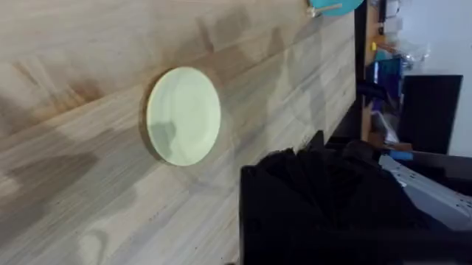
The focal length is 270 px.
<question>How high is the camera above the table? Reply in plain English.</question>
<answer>The lens's height over the table is 0.237 meters.</answer>
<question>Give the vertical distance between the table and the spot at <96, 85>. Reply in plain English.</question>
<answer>Relative to the table, the height of the spot at <96, 85> is 0.000 meters.</answer>
